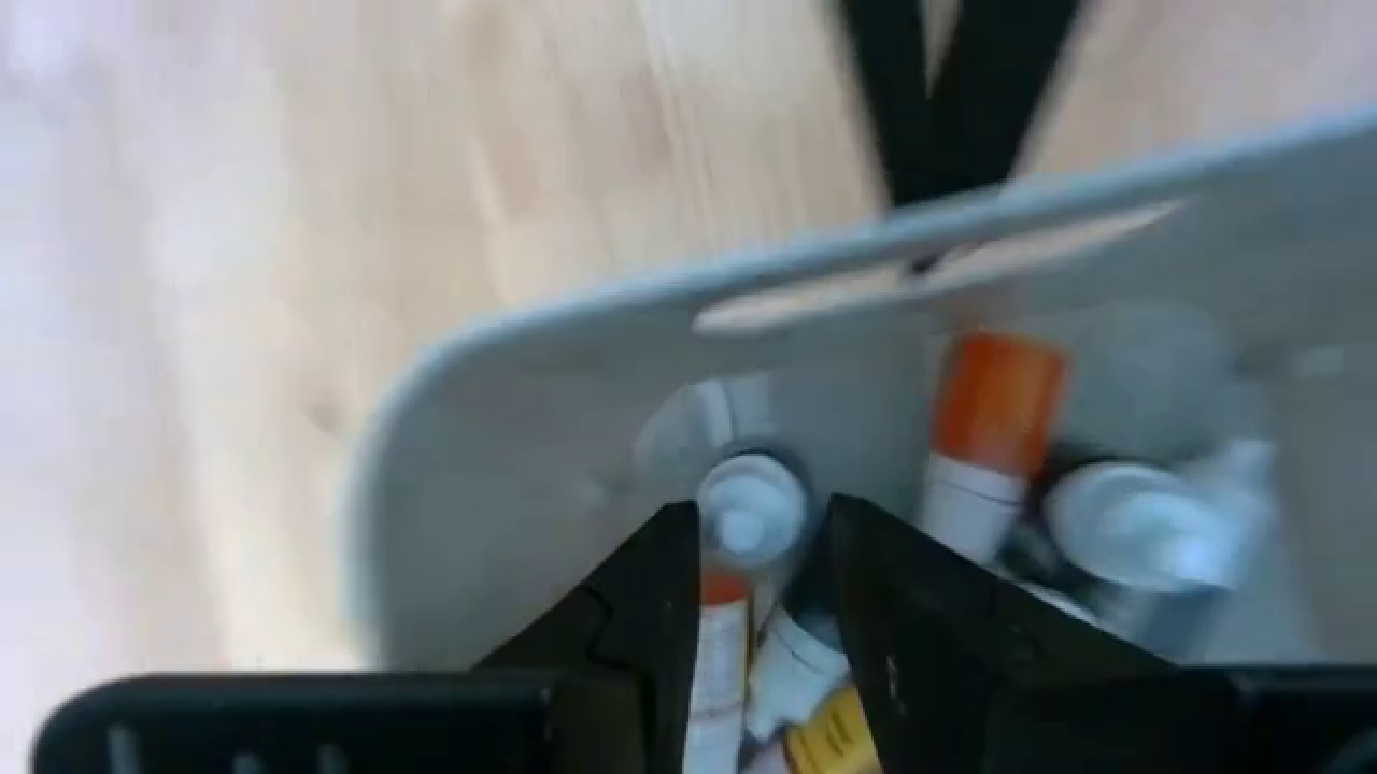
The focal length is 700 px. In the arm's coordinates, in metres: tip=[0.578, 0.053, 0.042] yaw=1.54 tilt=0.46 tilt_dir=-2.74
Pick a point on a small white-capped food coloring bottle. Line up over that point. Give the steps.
Small white-capped food coloring bottle: pixel (751, 506)
Where the gripper would land: (767, 508)
Gap right in the picture ≈ -0.003 m
Gap up in the picture ≈ 0.000 m
Picture right, in the arm's axes = (cos(yaw), sin(yaw)) = (cos(1.54), sin(1.54)) = (0.031, 1.000)
Picture up, in the arm's axes = (-sin(yaw), cos(yaw)) = (-1.000, 0.031)
Move = gap right * picture right + gap up * picture up = -0.003 * (0.031, 1.000) + 0.000 * (-1.000, 0.031) = (0.000, -0.003) m
Goal = tip + move = (0.578, 0.053) + (0.000, -0.003) = (0.578, 0.050) m
Distance to move = sqrt(0.000^2 + (-0.003)^2) = 0.003 m
Lined up already (within 0.02 m)? 0.003 < 0.02, so yes
